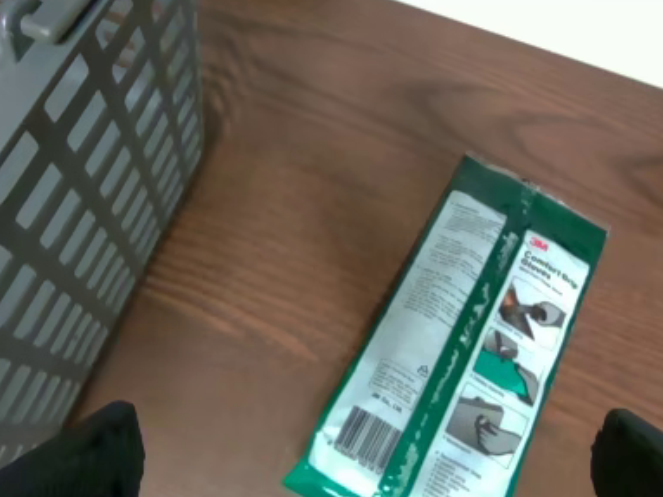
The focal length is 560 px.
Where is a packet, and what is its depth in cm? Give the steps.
Pixel: (405, 468)
Endpoints: (378, 322), (539, 411)
Apparent size = sqrt((539 - 378)**2 + (411 - 322)**2) = 184 px
Real size ~ 13.1 cm
Distance = focal length * real size / apparent size = 560 * 13.1 / 184 = 39.9 cm
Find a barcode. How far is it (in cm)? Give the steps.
Pixel: (366, 440)
Endpoints: (343, 428), (391, 452)
Apparent size = sqrt((391 - 343)**2 + (452 - 428)**2) = 54 px
Real size ~ 3.5 cm
Distance = focal length * real size / apparent size = 560 * 3.5 / 54 = 36.3 cm
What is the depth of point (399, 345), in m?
0.401
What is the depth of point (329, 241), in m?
0.449
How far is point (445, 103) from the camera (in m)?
0.510
